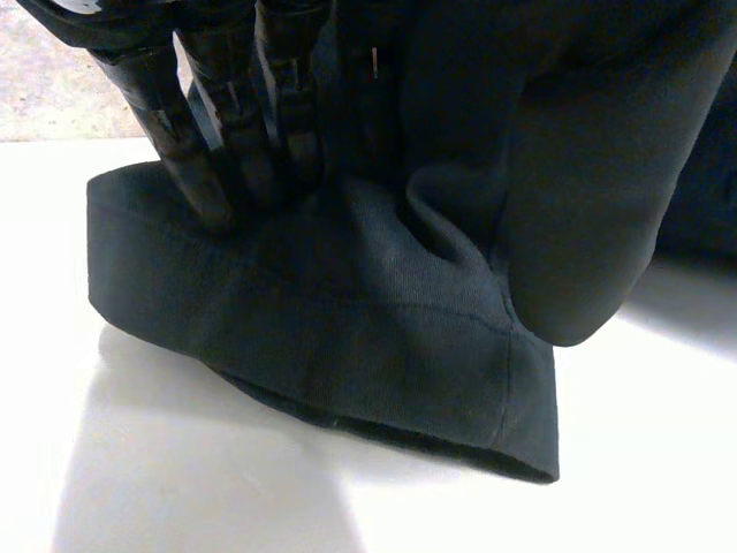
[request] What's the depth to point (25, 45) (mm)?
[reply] approx. 519 mm
